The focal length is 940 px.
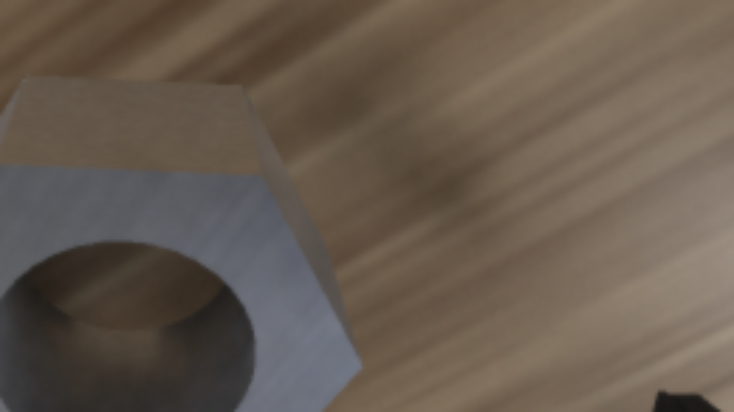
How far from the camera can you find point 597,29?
0.101 meters

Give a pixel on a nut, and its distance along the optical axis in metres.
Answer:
[103, 388], 0.099 metres

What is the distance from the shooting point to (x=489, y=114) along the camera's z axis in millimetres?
103

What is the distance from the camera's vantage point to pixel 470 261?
11.2 centimetres

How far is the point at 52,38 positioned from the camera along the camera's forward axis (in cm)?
8.9
